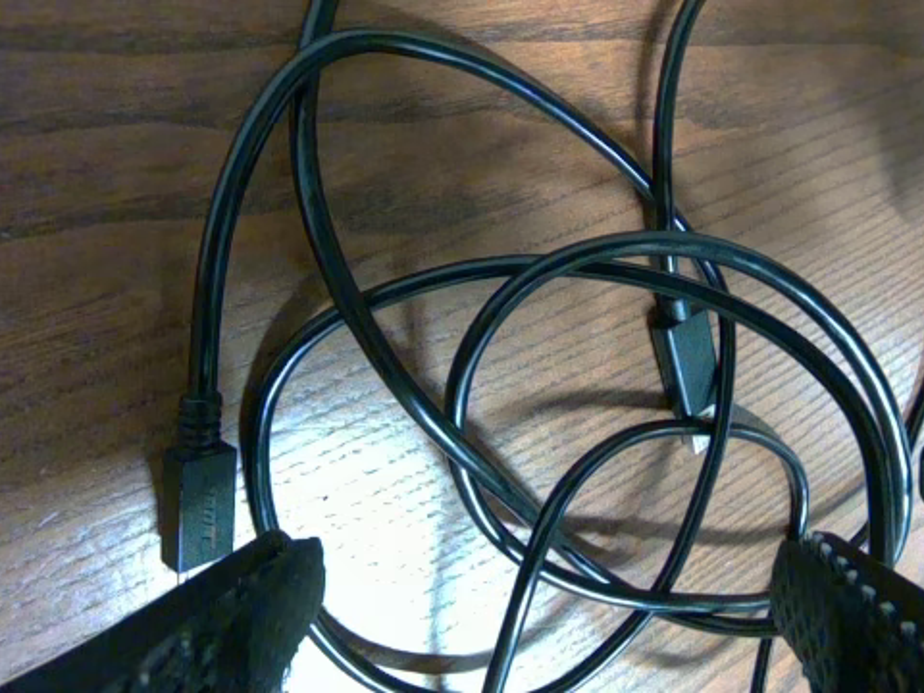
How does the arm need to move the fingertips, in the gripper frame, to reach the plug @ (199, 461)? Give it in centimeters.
6 centimeters to the left, 1 centimeter up and 2 centimeters forward
